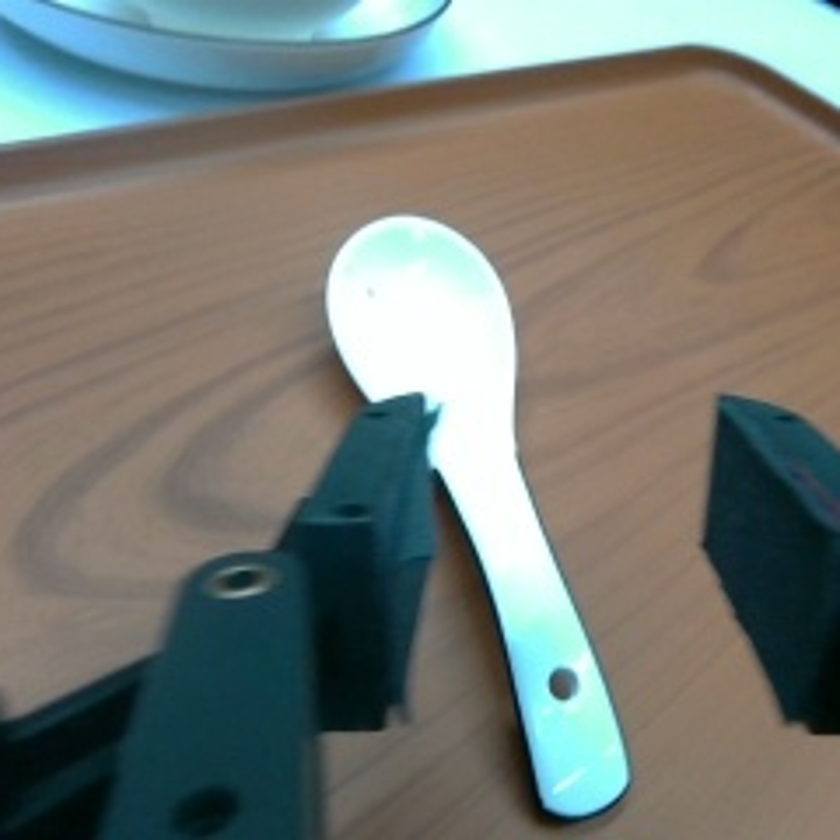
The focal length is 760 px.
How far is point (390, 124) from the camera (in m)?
0.262
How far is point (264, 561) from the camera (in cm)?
7.3
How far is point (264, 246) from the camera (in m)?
0.209
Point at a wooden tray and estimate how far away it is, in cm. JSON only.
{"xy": [57, 393], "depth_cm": 16.2}
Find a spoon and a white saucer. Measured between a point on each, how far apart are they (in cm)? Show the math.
Spoon: at (418, 299), depth ≈ 18.7 cm
White saucer: at (257, 61), depth ≈ 23.5 cm
Offset in the image plane ≈ 9.9 cm
Depth offset = 23.5 - 18.7 = 4.8 cm
Distance = √(offset in the image plane² + depth offset²) = √(9.9² + 4.8²) = 11.0 cm
